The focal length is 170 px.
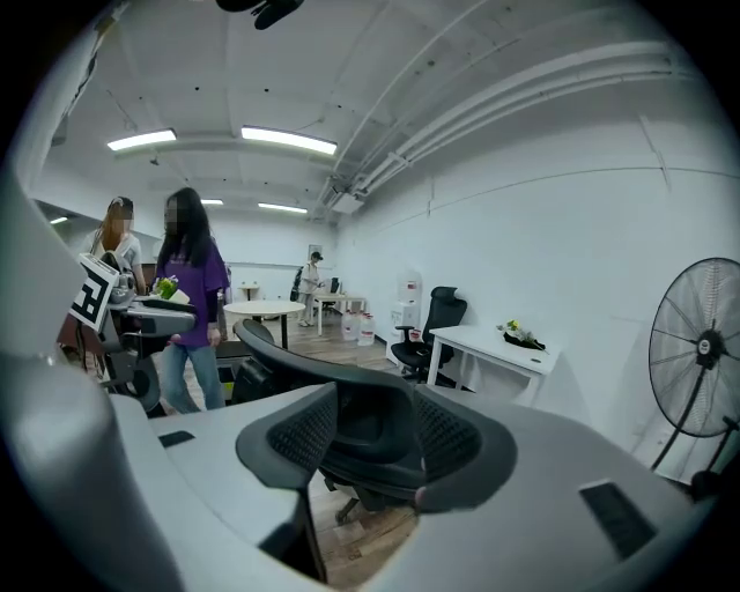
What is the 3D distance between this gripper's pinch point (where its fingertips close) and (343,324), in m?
3.584

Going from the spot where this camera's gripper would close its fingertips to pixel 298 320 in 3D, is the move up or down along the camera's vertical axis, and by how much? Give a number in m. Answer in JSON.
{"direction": "down", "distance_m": 0.626}

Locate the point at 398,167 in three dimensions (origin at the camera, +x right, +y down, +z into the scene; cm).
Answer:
(46.4, -207.4, 241.9)

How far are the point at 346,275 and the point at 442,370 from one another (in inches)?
165.55

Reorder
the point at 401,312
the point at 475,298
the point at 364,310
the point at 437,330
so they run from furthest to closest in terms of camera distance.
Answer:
the point at 364,310 > the point at 401,312 > the point at 475,298 > the point at 437,330

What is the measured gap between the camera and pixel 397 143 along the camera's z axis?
9.264 ft

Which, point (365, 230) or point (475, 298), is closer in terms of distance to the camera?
point (475, 298)

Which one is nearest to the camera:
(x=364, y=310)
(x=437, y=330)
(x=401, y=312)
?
(x=437, y=330)

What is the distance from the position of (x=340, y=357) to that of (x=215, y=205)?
668.8cm

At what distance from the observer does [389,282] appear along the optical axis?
3400mm

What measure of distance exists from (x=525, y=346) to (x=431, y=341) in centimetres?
111.5

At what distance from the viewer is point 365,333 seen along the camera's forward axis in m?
3.432

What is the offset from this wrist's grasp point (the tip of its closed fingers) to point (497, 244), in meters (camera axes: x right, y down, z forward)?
(1.369, -0.605, 1.475)

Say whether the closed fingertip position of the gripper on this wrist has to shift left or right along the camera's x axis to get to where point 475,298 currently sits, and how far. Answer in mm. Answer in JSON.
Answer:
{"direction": "right", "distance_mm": 1206}

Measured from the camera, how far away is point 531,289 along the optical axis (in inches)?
50.07

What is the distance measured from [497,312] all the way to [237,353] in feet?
8.668

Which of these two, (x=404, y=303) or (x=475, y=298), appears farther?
(x=404, y=303)

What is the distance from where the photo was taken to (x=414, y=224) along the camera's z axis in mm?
2810

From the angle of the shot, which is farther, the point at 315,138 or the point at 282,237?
the point at 282,237

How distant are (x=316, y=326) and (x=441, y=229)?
3637 millimetres

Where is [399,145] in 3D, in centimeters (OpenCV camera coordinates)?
(60.3, -303.3, 284.5)

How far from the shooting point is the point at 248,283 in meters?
5.596

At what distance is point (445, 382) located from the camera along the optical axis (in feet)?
6.829

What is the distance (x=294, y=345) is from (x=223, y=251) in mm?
4868

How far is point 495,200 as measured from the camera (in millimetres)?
1575

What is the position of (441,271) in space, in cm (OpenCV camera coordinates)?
(98.1, -34.7, 228.6)

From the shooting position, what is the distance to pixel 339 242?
655.5 centimetres
